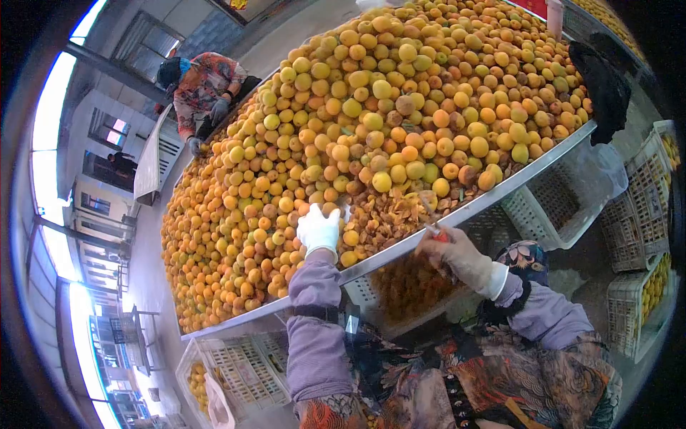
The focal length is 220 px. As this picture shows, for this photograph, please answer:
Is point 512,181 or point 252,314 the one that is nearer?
point 512,181

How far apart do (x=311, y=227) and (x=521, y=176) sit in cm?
44.8

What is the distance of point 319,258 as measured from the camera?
38.1 centimetres

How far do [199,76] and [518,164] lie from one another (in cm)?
150.8

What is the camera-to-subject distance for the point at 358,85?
0.441 meters

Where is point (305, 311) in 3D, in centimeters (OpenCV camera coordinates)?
(-7.9, 15.5, 34.1)

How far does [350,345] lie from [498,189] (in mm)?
408

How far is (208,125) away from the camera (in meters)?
1.034

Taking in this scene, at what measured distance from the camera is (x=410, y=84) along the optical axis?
42.9 centimetres

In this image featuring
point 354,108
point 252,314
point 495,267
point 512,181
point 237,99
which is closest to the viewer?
point 495,267

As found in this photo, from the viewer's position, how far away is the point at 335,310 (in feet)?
1.137

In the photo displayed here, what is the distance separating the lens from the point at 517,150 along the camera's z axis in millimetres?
339

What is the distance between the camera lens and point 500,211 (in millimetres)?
723

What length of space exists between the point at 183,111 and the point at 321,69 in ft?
3.502

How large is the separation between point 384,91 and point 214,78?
1125 millimetres

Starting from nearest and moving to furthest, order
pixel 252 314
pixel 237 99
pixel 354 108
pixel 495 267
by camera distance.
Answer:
1. pixel 495 267
2. pixel 354 108
3. pixel 252 314
4. pixel 237 99

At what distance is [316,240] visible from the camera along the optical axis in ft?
1.427

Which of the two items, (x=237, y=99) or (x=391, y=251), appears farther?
(x=237, y=99)

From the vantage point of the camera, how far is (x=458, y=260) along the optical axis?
27.8 centimetres

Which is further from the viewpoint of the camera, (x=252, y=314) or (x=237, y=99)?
(x=237, y=99)

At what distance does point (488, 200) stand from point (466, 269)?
0.557 feet

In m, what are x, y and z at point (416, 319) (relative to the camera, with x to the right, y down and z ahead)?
(0.186, 0.289, 0.569)

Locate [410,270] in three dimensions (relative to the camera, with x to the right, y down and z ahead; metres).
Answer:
(0.184, 0.163, 0.673)
